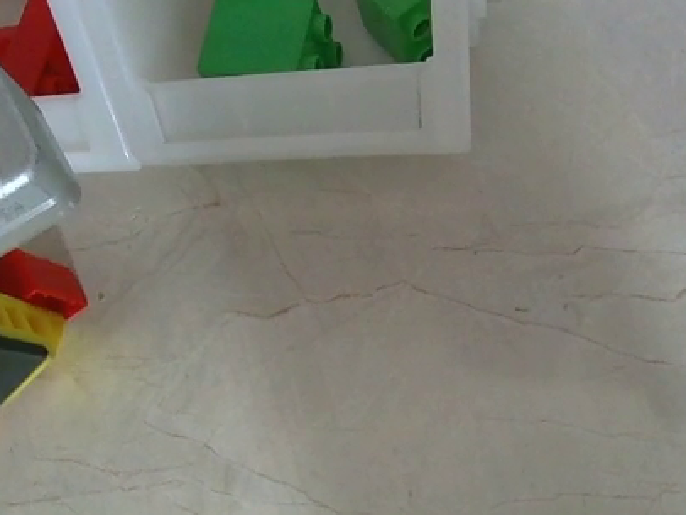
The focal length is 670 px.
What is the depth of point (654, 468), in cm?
20.5
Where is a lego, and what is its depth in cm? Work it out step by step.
Position in the image: (261, 34)
Opposite edges: (206, 35), (332, 35)
Size in the image = 332 − 206 = 126 px
True size ≈ 4.5 cm
Depth = focal length × true size / size in the image = 670 × 4.5 / 126 = 23.9 cm
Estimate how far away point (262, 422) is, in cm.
24.1
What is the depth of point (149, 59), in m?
0.23
